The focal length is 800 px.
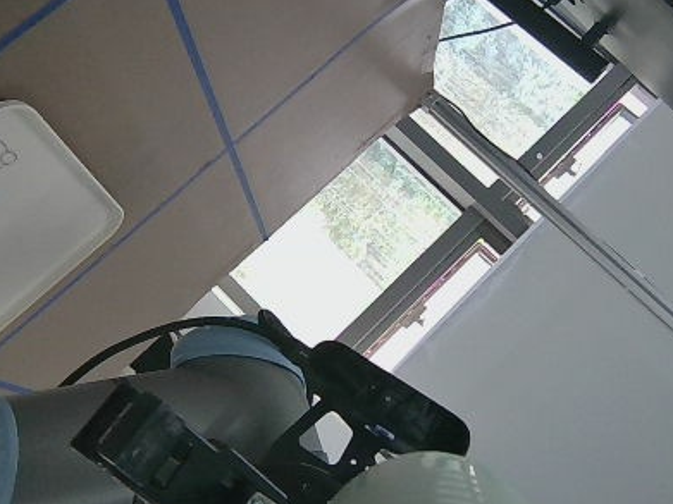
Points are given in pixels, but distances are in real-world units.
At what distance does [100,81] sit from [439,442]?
487mm

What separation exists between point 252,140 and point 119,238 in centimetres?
20.6

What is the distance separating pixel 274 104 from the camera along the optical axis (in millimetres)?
993

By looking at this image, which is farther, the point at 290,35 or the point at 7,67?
the point at 290,35

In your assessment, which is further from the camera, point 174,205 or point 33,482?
point 174,205

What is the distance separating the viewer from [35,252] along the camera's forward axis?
2.738ft

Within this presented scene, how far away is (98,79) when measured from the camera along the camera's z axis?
2.295 feet

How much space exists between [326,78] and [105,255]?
357 millimetres

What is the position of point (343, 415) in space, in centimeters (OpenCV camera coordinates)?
(0.3, 7.6, 37.0)

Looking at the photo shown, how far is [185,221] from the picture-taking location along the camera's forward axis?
1055 mm

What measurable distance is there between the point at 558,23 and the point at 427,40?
197mm

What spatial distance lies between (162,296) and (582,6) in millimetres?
760

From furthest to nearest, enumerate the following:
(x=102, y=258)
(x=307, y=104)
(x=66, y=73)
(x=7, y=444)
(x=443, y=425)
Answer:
(x=307, y=104) > (x=102, y=258) > (x=66, y=73) > (x=7, y=444) > (x=443, y=425)

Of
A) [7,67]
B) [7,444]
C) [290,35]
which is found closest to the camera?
[7,444]

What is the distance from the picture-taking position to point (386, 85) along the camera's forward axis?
1.24m

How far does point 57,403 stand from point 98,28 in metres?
0.34

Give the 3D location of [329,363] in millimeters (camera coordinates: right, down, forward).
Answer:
(-3, 52, 373)

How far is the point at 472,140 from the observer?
1380 mm

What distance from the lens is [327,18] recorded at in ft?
3.03

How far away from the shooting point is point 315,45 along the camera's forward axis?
0.95 metres

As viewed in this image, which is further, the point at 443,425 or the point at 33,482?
the point at 33,482

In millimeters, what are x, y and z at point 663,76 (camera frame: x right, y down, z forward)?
(467, -251, 1118)

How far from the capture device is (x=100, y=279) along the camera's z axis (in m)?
1.00
